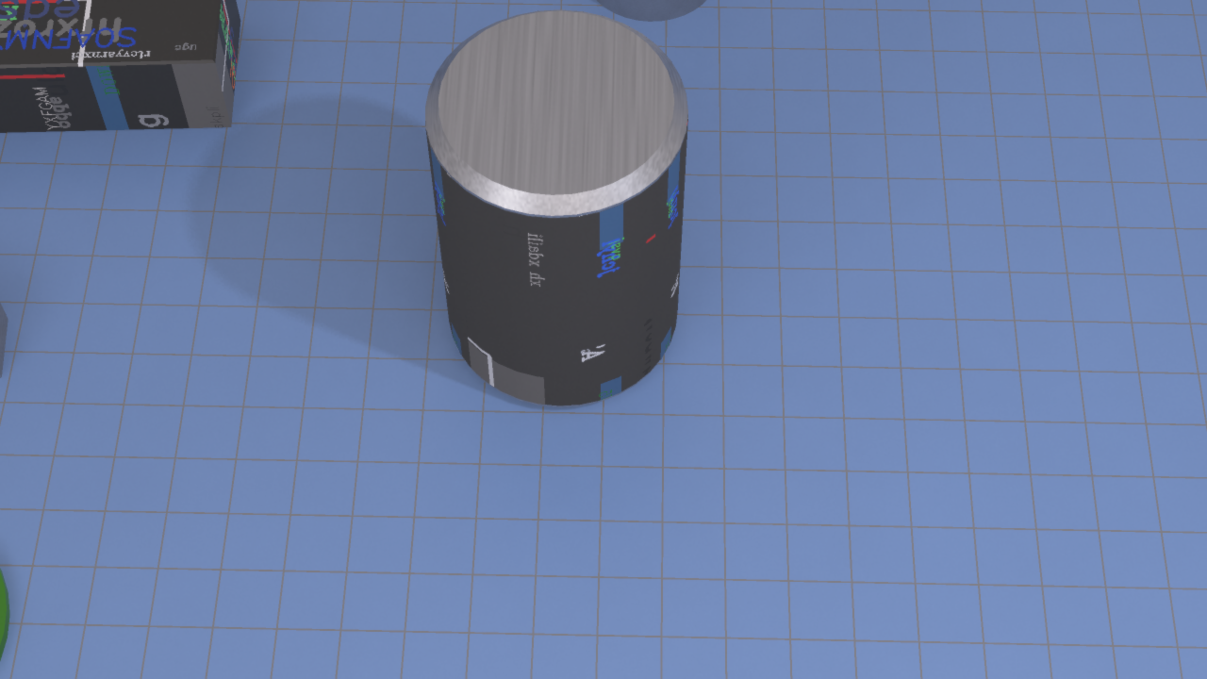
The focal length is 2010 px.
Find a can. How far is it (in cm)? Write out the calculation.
Location: (559, 203)
Edge pixels: (436, 208), (683, 208)
Size in pixels = 683 - 436 = 247 px
Actual size ≈ 7.1 cm
Depth = focal length × actual size / size in pixels = 2010 × 7.1 / 247 = 57.8 cm
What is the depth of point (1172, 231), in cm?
67.3
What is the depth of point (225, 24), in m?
0.690
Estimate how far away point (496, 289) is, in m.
0.584
